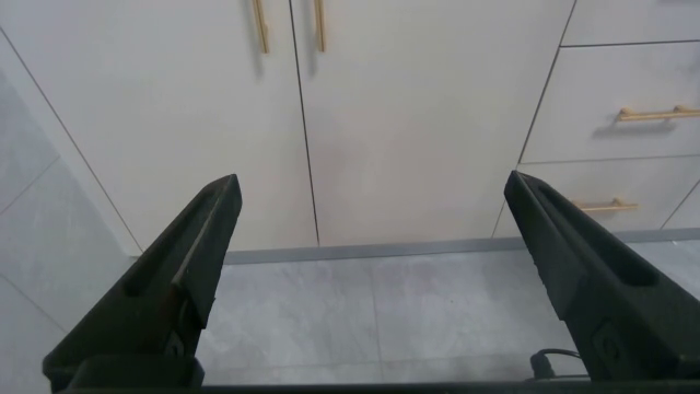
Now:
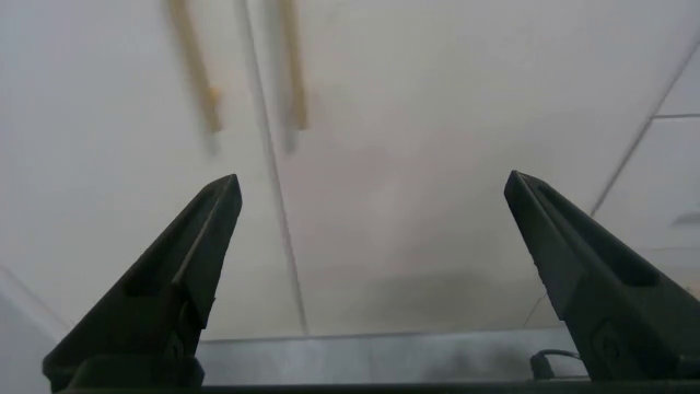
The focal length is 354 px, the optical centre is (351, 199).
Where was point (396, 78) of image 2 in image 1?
[388, 17]
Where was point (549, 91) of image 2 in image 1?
[487, 28]
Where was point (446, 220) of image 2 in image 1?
[425, 130]
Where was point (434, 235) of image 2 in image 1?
[417, 143]
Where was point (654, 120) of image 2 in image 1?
[561, 49]
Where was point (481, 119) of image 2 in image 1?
[444, 48]
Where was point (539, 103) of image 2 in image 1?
[481, 37]
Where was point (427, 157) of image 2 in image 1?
[409, 76]
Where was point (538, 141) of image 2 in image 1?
[484, 66]
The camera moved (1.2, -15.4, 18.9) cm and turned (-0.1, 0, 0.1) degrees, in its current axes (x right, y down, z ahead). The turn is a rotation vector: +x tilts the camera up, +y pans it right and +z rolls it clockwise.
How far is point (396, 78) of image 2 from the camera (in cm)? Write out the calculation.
Same point in image 1: (388, 17)
Lens distortion: small
With the camera's turn undone = (388, 17) rotated by (0.1, 0, -0.1) degrees = (388, 16)
Parallax in y = 16 - 78 = -62 px
Pixels from centre = 16 - 199 = -183 px
Depth = (focal length · move down - pixels from centre · move ahead) / parallax = (354 · (-15.4) - (-183) · 18.9) / (-62) = (-5451.6 - (-3458.7)) / (-62) = -1992.9 / (-62) = 32.1 cm
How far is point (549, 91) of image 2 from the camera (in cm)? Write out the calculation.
Same point in image 1: (487, 28)
Lens distortion: small
With the camera's turn undone = (487, 28) rotated by (0.1, 0, -0.1) degrees = (487, 27)
Parallax in y = 27 - 91 = -64 px
Pixels from centre = 27 - 199 = -172 px
Depth = (focal length · move down - pixels from centre · move ahead) / parallax = (354 · (-15.4) - (-172) · 18.9) / (-64) = (-5451.6 - (-3250.8)) / (-64) = -2200.8 / (-64) = 34.4 cm
